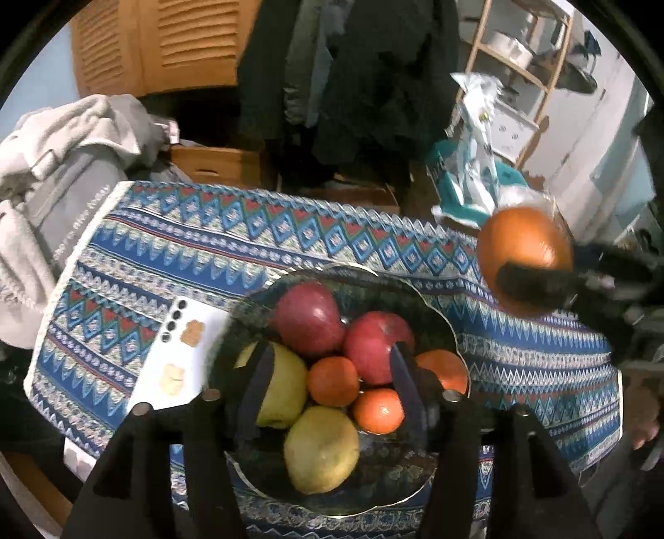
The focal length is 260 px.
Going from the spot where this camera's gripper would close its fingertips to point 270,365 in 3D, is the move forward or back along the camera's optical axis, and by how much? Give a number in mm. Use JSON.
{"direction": "back", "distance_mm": 18}

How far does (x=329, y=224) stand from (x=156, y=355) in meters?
0.267

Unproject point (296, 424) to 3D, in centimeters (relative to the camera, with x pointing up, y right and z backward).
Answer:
(-11.8, -2.7, -18.2)

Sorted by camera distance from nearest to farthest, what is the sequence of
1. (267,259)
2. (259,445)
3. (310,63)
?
1. (259,445)
2. (267,259)
3. (310,63)

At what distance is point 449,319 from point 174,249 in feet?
1.180

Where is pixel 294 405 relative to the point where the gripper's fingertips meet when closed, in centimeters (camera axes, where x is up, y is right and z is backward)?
(-6.8, -2.9, -5.9)

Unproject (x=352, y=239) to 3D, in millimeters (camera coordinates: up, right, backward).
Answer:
(54, 29, -333)

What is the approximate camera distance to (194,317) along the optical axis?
0.252 metres

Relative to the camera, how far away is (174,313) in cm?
24.8

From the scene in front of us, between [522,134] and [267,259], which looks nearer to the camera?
[267,259]

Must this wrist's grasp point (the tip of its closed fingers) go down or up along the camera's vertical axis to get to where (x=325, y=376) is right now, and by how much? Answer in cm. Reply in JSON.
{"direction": "down", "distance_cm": 4.6}

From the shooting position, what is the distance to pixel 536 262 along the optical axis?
0.088 metres

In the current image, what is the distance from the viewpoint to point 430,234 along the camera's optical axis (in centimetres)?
35.1

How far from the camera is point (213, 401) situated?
0.072 m

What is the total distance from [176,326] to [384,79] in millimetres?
511

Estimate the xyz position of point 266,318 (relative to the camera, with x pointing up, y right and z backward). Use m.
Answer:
(-0.042, -0.071, -0.273)

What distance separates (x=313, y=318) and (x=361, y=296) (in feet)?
0.235

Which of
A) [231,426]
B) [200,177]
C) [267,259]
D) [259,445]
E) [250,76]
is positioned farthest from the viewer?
[200,177]

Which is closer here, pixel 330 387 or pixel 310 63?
pixel 330 387

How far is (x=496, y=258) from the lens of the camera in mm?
103

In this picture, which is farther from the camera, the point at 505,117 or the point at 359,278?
the point at 505,117

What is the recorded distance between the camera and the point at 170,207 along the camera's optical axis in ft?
0.985

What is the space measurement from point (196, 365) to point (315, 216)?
0.771 feet

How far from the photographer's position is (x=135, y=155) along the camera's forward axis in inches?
13.63

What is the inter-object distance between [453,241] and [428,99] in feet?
1.117

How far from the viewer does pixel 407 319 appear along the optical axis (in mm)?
255

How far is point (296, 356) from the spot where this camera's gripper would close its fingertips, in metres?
0.099
